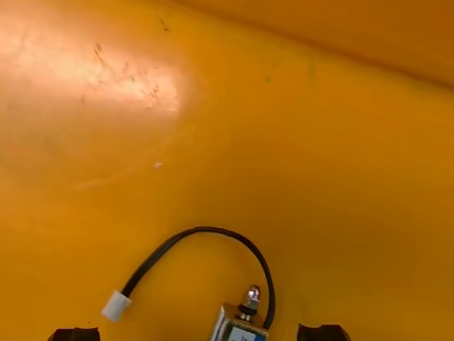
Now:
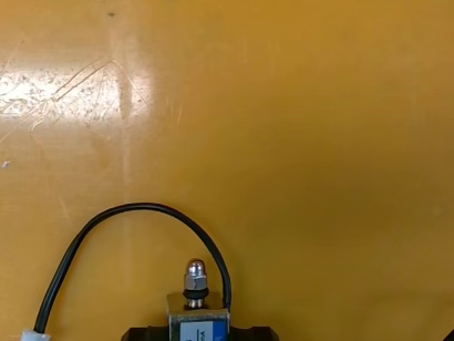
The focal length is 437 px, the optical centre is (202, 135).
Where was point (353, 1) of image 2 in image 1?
[445, 124]
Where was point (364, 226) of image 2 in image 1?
[404, 292]
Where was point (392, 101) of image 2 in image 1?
[452, 207]
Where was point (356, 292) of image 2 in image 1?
[383, 339]
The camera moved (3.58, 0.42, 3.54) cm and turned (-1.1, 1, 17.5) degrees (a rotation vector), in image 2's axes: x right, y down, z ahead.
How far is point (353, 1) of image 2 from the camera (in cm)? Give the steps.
Match in image 1: (445, 124)
Lens distortion: small
Without the rotation = (445, 124) rotated by (1.1, -1, -17.5) degrees = (420, 45)
Parallax in x = 420 − 353 = 67 px
Pixels from centre = 420 − 202 = 218 px
Depth = (focal length × move right − pixels from centre × move ahead) ÷ parallax = (437 × 3.58 − 218 × 3.54) ÷ 67 = (1564.46 − 771.72) ÷ 67 = 792.74 ÷ 67 = 11.8 cm
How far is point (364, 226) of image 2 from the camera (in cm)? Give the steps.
Match in image 1: (404, 292)
Lens distortion: small
Without the rotation = (404, 292) rotated by (1.1, -1, -17.5) degrees = (430, 216)
Parallax in x = 430 − 364 = 66 px
Pixels from centre = 430 − 202 = 228 px
Depth = (focal length × move right − pixels from centre × move ahead) ÷ parallax = (437 × 3.58 − 228 × 3.54) ÷ 66 = (1564.46 − 807.12) ÷ 66 = 757.34 ÷ 66 = 11.5 cm
